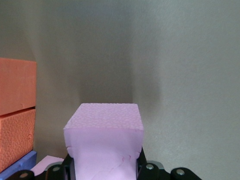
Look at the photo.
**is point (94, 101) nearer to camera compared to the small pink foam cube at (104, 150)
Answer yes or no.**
No.

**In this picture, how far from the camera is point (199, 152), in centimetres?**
Roughly 20.5 centimetres from the viewpoint.

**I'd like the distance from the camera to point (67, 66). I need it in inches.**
Close to 8.5 inches.

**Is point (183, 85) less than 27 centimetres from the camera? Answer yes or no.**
Yes.

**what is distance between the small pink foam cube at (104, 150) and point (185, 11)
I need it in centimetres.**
Just about 17.7 centimetres.

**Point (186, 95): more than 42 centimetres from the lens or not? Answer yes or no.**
No.

